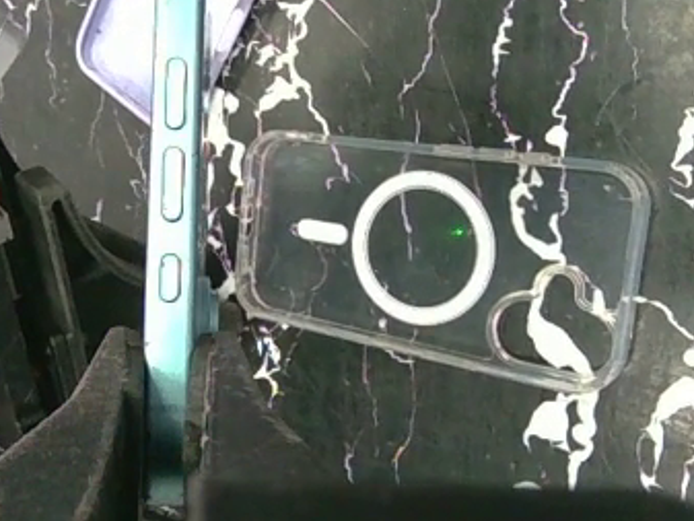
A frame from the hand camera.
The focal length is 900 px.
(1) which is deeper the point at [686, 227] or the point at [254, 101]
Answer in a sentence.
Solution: I'd go with the point at [254, 101].
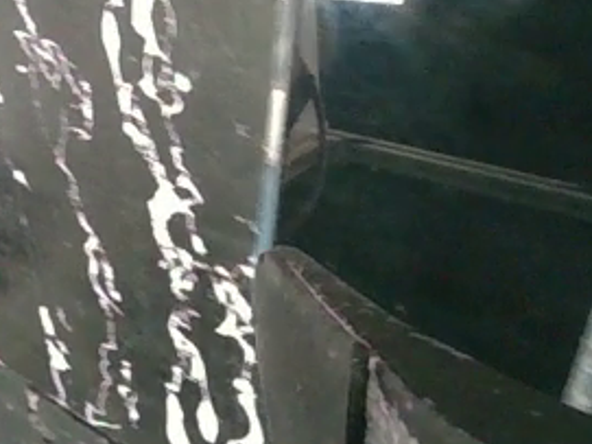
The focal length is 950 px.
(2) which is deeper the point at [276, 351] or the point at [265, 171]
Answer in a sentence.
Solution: I'd go with the point at [265, 171].
